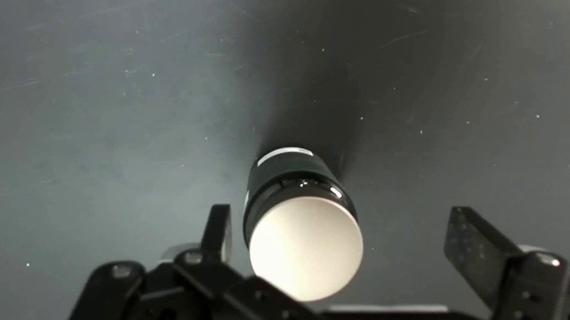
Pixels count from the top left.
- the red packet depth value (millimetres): no red packet in this image
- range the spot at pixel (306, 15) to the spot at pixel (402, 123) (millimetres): 102
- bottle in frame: yes
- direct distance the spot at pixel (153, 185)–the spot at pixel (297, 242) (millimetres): 155
